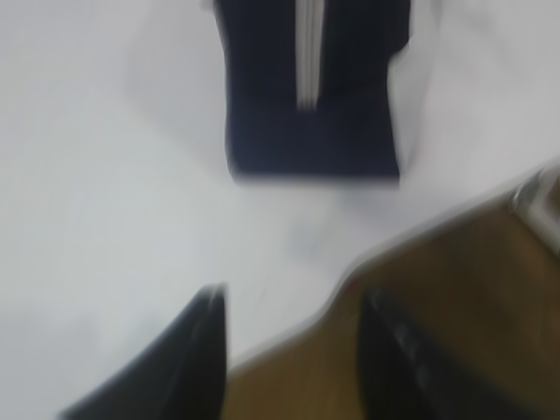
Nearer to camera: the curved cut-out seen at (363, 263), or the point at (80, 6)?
the curved cut-out seen at (363, 263)
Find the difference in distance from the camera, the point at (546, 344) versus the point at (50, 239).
~69.1cm
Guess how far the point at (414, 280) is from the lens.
~115.7cm
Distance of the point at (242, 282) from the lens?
~32.3cm
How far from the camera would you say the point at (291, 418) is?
~93.6cm
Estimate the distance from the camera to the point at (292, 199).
~35.7cm
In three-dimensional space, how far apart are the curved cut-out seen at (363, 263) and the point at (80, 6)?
~42.9cm
